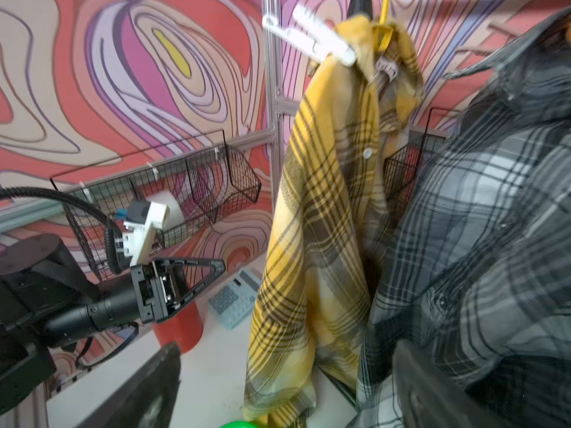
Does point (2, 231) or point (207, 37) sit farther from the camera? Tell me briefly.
Farther: point (207, 37)
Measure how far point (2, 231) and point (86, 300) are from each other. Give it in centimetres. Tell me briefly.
31.6cm
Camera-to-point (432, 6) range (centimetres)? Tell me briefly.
Maybe 41.7cm.
